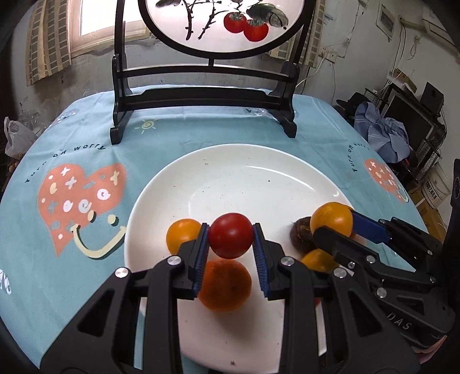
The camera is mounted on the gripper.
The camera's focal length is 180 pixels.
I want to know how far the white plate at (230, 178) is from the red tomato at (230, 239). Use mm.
129 millimetres
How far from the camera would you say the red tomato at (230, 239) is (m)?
0.102 metres
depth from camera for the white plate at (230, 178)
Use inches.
8.9 inches
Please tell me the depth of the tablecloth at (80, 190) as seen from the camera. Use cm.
17.0 centimetres
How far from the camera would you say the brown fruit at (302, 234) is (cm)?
16.3 centimetres
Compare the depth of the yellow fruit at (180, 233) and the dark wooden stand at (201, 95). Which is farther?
The dark wooden stand
